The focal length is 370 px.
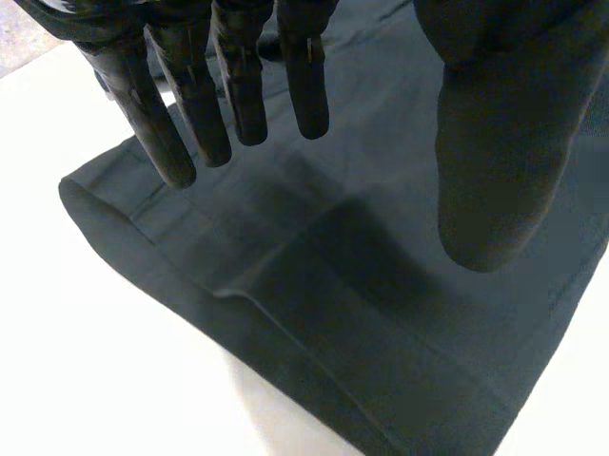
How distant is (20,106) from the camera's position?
1.590 feet

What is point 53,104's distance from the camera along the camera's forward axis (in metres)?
0.452

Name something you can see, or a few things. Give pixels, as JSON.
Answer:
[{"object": "hem", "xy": [191, 284]}]

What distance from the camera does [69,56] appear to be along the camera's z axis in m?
0.574

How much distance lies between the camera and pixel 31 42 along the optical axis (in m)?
0.630

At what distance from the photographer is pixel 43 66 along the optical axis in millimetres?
583
